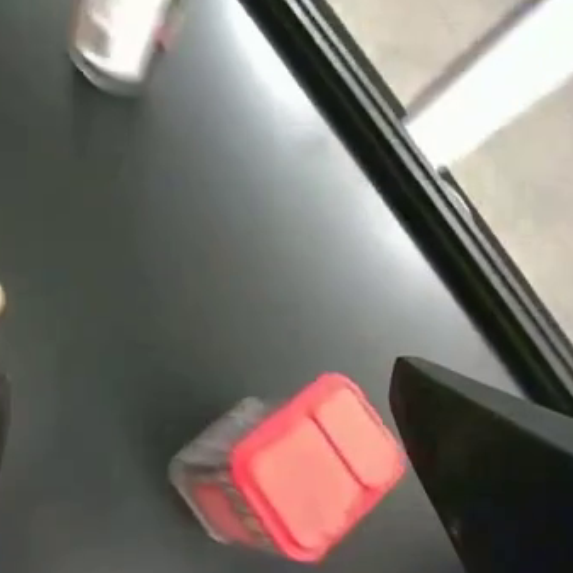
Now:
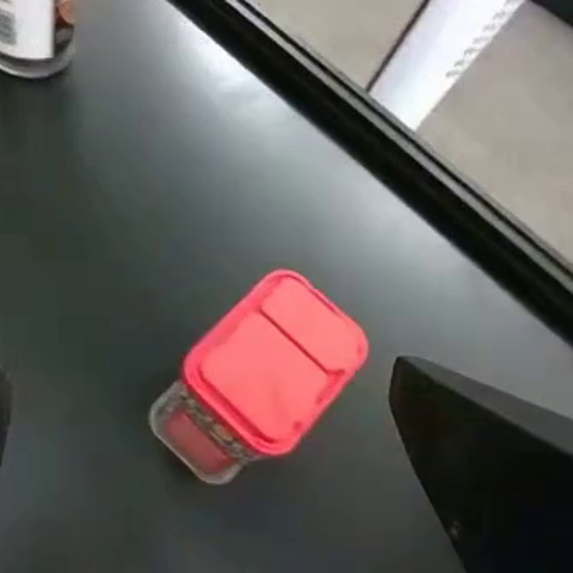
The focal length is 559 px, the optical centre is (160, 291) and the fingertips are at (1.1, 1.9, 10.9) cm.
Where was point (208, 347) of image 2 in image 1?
[256, 445]
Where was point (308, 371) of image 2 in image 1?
[347, 484]
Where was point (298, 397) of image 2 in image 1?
[334, 509]
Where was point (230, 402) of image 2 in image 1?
[270, 504]
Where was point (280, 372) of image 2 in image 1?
[321, 483]
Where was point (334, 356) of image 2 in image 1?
[372, 472]
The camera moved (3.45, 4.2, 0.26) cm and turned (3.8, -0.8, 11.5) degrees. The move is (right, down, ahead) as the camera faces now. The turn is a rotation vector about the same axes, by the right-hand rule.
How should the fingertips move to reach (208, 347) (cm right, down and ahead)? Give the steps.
Match in image 1: (256, 445)
Lens distortion: small
With the camera's turn undone = (256, 445) rotated by (-3.8, 0.8, -11.5) degrees = (299, 462)
Disparity in y = 462 - 347 = 115 px
Pixels from centre = 462 - 291 = 171 px
Depth = (focal length * move down - pixels from centre * move ahead) / disparity = (559 * 4.2 - 171 * 0.26) / 115 = (2347.8 - 44.46) / 115 = 2303.34 / 115 = 20.0 cm
Right of the camera = (x - centre x) * depth / focal length = (208 - 160) * 20.0 / 559 = 1.7 cm
Down from the camera = (y - centre y) * depth / focal length = (347 - 291) * 20.0 / 559 = 2.0 cm
From the fingertips = (right, down, depth) - fingertips = (1.7, 2.0, 20.0) - (1.1, 1.9, 10.9) = (0.6, 0.1, 9.1) cm
Between the fingers? no
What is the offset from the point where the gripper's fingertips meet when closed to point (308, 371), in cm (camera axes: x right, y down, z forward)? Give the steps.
Match in image 1: (347, 484)
Lens distortion: small
With the camera's turn undone = (347, 484) rotated by (-3.8, 0.8, -11.5) degrees = (400, 484)
Disparity in y = 484 - 371 = 113 px
Pixels from centre = 484 - 291 = 193 px
Depth = (focal length * move down - pixels from centre * move ahead) / disparity = (559 * 4.2 - 193 * 0.26) / 113 = (2347.8 - 50.18) / 113 = 2297.62 / 113 = 20.3 cm
Right of the camera = (x - centre x) * depth / focal length = (308 - 160) * 20.3 / 559 = 5.4 cm
Down from the camera = (y - centre y) * depth / focal length = (371 - 291) * 20.3 / 559 = 2.9 cm
From the fingertips = (right, down, depth) - fingertips = (5.4, 2.9, 20.3) - (1.1, 1.9, 10.9) = (4.3, 1.0, 9.4) cm
Between the fingers? no
